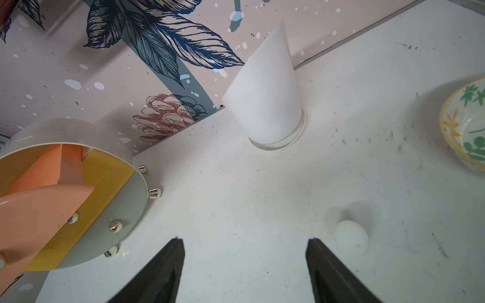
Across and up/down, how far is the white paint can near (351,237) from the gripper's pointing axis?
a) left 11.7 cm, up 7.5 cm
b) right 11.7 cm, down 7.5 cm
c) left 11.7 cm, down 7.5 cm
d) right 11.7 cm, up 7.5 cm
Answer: b)
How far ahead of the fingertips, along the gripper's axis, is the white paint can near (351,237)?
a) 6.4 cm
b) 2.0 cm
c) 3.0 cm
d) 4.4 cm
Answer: a)
